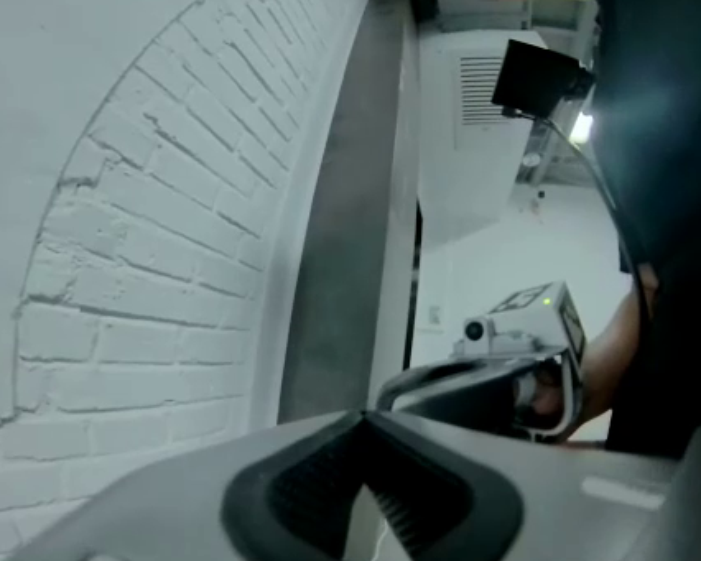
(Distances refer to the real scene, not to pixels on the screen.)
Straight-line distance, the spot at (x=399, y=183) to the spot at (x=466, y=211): 3221 mm.
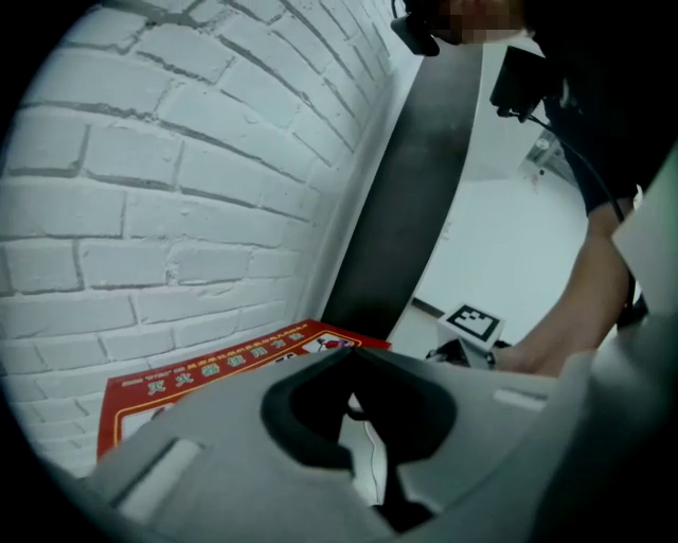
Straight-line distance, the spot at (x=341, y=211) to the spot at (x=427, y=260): 227 mm.
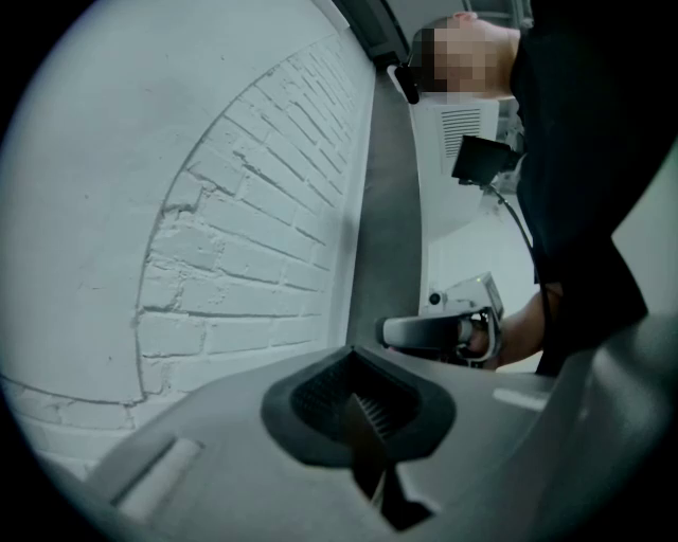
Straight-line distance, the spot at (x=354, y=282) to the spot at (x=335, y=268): 80 mm.
